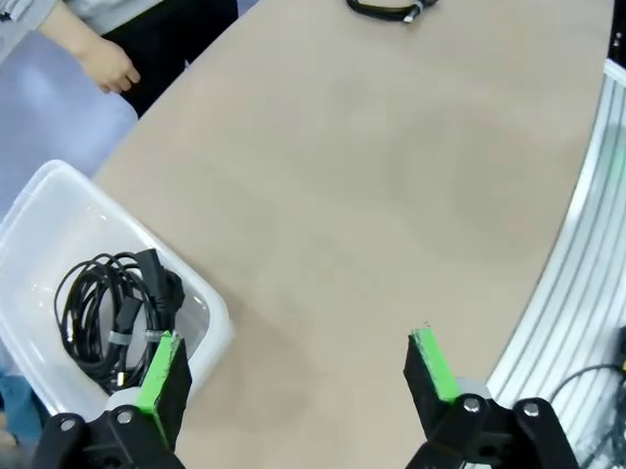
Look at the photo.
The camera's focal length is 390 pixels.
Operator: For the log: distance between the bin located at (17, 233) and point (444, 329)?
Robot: 21.5 inches
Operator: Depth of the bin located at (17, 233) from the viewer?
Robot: 16.4 inches
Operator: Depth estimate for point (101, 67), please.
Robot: 24.6 inches
